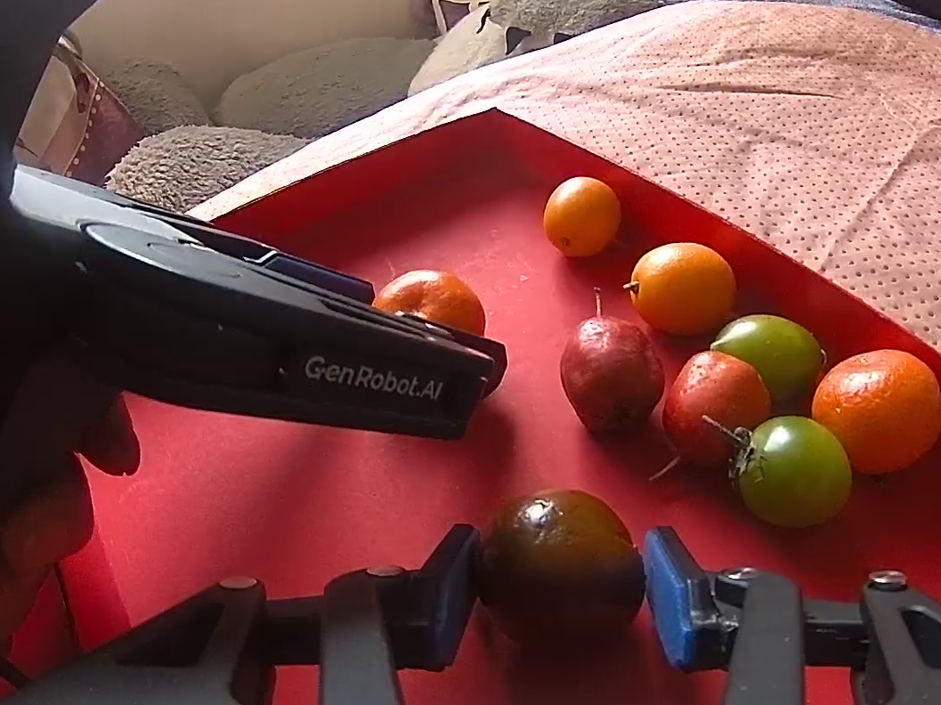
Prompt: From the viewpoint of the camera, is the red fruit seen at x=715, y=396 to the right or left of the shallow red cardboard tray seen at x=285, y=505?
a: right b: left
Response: a

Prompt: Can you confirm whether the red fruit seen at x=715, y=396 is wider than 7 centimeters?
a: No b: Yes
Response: a

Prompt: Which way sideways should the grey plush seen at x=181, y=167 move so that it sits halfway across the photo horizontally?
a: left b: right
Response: b

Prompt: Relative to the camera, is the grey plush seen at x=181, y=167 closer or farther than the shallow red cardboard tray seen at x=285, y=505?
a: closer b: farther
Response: b

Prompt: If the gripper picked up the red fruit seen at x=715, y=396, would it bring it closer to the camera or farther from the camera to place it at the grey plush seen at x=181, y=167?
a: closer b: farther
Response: b

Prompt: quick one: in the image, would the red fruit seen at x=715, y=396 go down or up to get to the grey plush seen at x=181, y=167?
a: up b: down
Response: a

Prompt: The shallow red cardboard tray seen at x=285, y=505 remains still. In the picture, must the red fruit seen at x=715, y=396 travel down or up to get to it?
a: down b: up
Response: a

